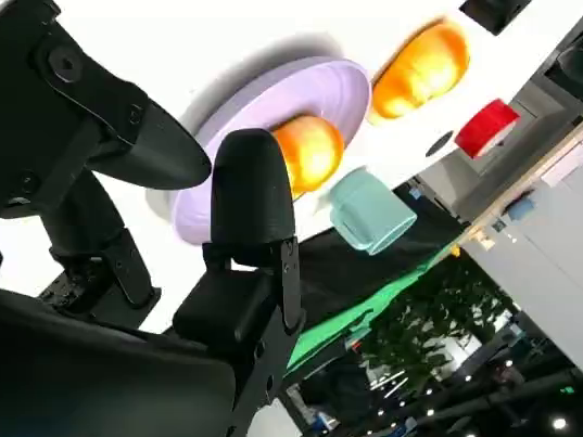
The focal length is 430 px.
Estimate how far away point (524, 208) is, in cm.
220.8
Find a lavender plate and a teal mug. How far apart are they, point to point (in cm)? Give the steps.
Lavender plate: at (326, 87), depth ≈ 33.4 cm
Teal mug: at (369, 216), depth ≈ 53.4 cm
Offset across the image ≈ 12.2 cm
Depth offset = 53.4 - 33.4 = 20.0 cm
Distance = sqrt(offset across the image^2 + depth offset^2) = sqrt(12.2^2 + 20.0^2) = 23.4 cm
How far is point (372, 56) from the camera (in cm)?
35.4
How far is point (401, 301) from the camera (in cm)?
391.3
